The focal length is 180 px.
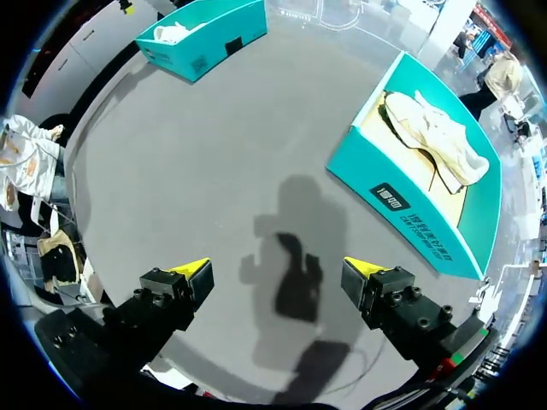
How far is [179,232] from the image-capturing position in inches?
11.97

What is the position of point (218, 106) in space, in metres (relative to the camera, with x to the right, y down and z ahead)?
(-0.131, -0.200, 0.351)

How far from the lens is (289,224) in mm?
300

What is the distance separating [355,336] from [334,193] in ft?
0.953

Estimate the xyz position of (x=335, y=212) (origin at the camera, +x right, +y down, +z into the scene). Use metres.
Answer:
(0.100, 0.027, 0.300)

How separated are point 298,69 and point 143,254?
55.9 centimetres

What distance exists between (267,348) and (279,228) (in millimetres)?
245

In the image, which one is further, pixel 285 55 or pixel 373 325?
pixel 285 55

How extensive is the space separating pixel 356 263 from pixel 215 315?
0.303m

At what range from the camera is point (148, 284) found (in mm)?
62

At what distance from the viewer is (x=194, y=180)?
32.1 centimetres

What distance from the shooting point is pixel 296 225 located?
0.982 feet

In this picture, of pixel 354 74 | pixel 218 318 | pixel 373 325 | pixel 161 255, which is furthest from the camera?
pixel 354 74

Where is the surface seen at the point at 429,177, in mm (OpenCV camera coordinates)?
(336, -43, 295)

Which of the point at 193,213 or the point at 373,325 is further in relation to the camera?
the point at 193,213

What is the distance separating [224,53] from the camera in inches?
14.31

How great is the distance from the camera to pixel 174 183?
0.322 meters

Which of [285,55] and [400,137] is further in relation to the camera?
[285,55]

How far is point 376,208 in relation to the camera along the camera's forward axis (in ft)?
0.941

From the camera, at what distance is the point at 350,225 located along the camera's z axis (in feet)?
0.966

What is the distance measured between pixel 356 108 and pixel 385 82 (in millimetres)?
152

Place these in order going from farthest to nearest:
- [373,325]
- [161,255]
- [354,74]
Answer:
[354,74], [161,255], [373,325]

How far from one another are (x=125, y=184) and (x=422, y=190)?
567 millimetres
